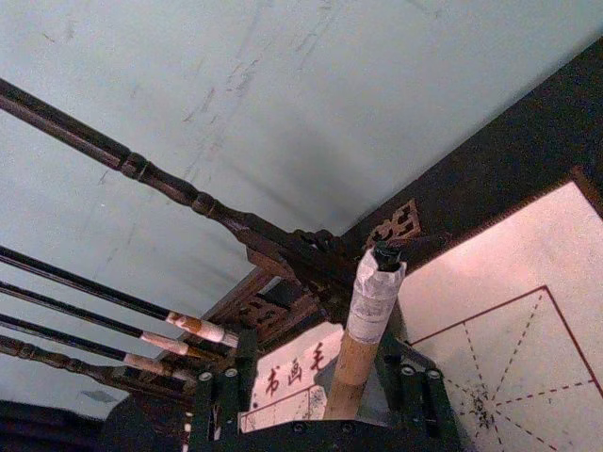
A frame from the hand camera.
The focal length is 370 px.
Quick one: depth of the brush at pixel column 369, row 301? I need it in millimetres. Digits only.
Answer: 119
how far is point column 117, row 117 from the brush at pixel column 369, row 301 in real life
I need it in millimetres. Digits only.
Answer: 269
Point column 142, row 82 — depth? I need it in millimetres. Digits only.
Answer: 274
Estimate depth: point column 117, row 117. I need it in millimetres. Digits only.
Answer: 296
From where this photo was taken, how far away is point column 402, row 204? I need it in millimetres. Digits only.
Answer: 327
